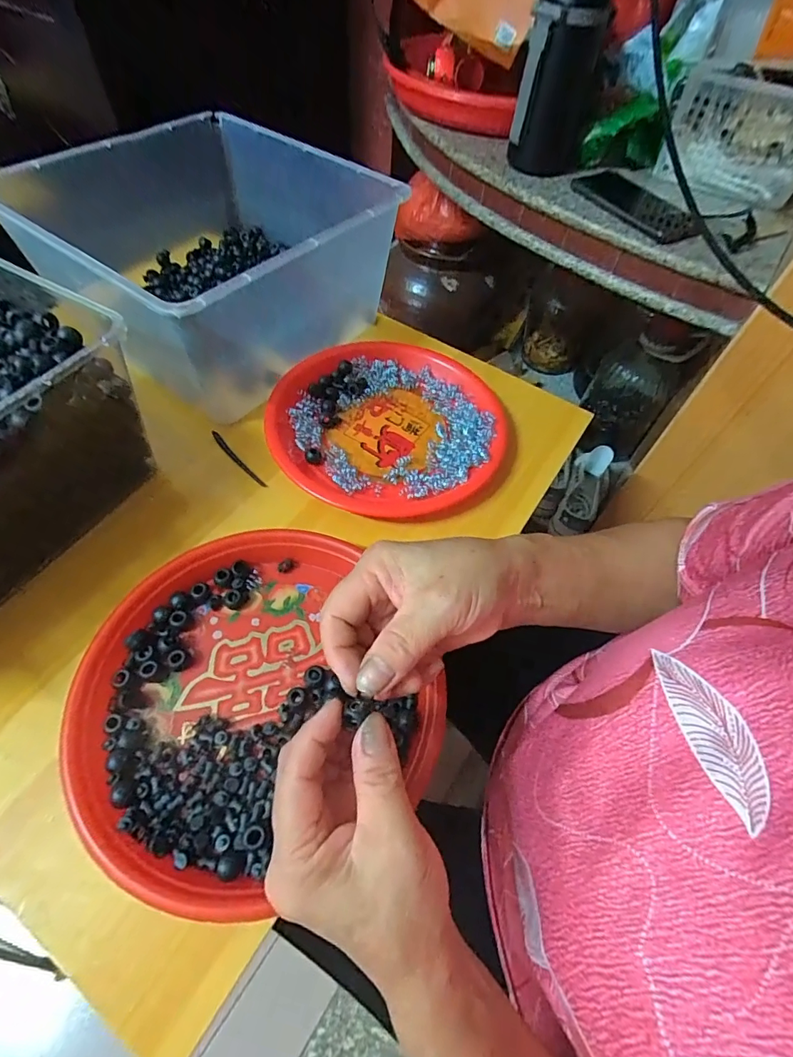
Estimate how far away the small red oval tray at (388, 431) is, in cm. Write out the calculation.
Endpoints: (264, 427), (510, 427)
Physical span ≈ 24.4 cm
Span in pixels = 510 − 264 = 246 px
Focal length ≈ 470 px
Distance = focal length × physical span / span in pixels = 470 × 24.4 / 246 = 46.6 cm
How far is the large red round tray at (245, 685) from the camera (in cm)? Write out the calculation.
Endpoints: (257, 530), (257, 922)
Physical span ≈ 26.8 cm
Span in pixels = 922 − 530 = 392 px
Distance = focal length × physical span / span in pixels = 470 × 26.8 / 392 = 32.1 cm
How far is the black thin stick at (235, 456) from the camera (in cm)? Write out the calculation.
Endpoints: (211, 431), (264, 488)
Physical span ≈ 7.4 cm
Span in pixels = √((264 − 211)² + (488 − 431)²) = 78 px
Distance = focal length × physical span / span in pixels = 470 × 7.4 / 78 = 44.6 cm
